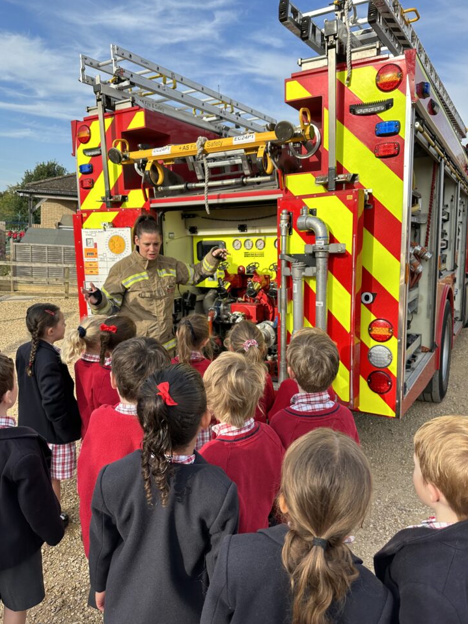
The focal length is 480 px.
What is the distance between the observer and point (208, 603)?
3.72 feet

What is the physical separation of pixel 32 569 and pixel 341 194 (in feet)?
8.19

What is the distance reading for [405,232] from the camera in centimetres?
294

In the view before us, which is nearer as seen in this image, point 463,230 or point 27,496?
point 27,496

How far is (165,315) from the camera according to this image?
147 inches

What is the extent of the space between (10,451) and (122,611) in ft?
2.32

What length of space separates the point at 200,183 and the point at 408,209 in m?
1.67

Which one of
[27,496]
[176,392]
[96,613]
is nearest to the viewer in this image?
[176,392]

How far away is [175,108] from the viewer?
179 inches

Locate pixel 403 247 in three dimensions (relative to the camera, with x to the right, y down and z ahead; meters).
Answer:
(1.04, -0.39, 2.95)

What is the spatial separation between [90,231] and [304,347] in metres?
2.65

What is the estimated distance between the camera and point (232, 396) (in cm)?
172

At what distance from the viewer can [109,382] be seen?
249 cm

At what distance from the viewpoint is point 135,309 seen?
368cm

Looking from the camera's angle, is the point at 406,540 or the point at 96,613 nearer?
the point at 406,540

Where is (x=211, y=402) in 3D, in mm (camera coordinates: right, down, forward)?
(-80, 326, 1738)

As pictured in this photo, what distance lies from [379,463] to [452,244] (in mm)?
3282

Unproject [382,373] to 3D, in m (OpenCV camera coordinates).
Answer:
(0.95, 0.39, 3.09)

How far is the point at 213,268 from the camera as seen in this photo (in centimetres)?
372

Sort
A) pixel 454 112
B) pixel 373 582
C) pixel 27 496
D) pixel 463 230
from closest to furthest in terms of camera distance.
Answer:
pixel 373 582
pixel 27 496
pixel 454 112
pixel 463 230

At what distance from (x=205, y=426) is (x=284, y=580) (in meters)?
0.57

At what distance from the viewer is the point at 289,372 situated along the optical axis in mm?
2208

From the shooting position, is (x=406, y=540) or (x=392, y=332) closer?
(x=406, y=540)
